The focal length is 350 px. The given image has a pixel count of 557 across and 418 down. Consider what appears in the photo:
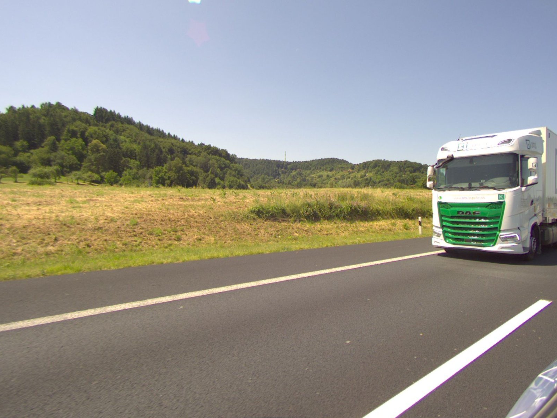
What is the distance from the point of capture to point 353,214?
72.2 feet

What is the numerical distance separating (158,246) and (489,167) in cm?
1180

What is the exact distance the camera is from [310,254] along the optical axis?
10.8 m

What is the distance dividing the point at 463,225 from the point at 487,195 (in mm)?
1066

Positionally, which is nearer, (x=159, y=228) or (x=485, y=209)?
(x=485, y=209)

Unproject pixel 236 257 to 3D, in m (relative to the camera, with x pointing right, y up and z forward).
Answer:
(-1.22, -1.33, 9.94)

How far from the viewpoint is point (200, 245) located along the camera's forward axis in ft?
42.3

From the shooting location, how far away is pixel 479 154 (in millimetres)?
10274

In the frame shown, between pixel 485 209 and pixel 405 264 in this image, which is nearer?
pixel 405 264

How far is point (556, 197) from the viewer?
11765 millimetres

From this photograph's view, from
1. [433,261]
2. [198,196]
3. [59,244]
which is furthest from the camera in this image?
[198,196]

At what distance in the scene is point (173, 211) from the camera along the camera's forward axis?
50.1 ft

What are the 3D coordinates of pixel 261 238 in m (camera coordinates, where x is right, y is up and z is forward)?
(-0.76, -1.22, 15.09)

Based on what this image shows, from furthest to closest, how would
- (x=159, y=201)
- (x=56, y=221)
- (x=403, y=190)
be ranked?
(x=403, y=190) → (x=159, y=201) → (x=56, y=221)

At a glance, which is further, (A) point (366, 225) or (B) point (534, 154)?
(A) point (366, 225)

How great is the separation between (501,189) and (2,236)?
47.6 feet

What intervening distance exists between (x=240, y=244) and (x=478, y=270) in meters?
8.03

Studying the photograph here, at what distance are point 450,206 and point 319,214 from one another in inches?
376

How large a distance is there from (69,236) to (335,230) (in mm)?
12497

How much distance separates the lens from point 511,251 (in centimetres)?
954

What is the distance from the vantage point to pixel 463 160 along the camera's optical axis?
1075 centimetres

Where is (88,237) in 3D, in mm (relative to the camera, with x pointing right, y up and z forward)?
(-6353, -902, 11429)

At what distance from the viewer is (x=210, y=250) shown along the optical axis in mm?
11185
